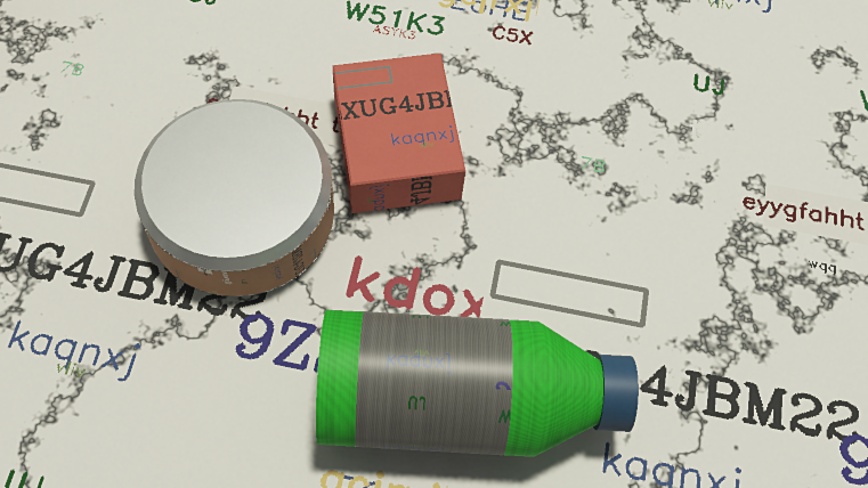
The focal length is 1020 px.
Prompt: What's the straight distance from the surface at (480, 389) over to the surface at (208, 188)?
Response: ~0.146 meters.

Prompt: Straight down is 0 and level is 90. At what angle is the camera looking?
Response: ~27 degrees.

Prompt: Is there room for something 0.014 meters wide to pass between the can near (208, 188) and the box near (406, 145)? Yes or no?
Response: No.

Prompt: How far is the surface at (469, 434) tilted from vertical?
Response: ~26 degrees.

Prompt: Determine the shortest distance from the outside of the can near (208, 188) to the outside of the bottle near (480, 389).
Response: ~0.031 meters.

